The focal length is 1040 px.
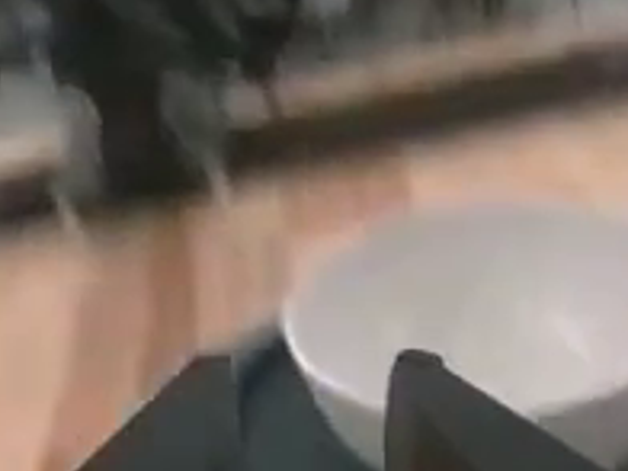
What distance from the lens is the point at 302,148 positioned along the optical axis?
74.0 centimetres

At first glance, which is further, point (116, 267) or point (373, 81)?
point (373, 81)

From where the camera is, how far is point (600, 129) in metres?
0.702

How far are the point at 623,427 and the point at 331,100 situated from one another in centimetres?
48.9

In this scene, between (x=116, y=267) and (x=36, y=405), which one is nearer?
(x=36, y=405)

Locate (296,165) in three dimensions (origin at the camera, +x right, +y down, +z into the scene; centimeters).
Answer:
(-1.5, -5.0, 74.3)

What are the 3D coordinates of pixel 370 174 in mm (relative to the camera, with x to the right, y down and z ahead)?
(35, -41, 704)

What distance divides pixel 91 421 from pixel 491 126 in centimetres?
36.9

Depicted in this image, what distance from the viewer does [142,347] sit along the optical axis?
55.9 centimetres

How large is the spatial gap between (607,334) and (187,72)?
0.231 meters

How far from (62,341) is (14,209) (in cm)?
19.1

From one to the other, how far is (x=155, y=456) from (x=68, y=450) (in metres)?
0.429

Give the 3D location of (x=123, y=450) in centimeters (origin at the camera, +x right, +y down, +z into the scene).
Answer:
(-1.5, 1.7, 8.0)

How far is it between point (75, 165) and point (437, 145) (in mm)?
256

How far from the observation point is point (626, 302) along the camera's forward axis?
41.7cm

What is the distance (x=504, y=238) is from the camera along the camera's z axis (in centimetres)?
44.8

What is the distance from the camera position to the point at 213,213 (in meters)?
0.695

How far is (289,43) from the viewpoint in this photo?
22.87 inches

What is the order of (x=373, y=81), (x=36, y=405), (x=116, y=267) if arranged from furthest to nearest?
(x=373, y=81) > (x=116, y=267) > (x=36, y=405)

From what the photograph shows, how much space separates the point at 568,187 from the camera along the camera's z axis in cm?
64.0

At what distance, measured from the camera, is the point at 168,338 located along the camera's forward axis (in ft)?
1.841

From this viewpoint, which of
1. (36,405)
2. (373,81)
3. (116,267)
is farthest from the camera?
(373,81)
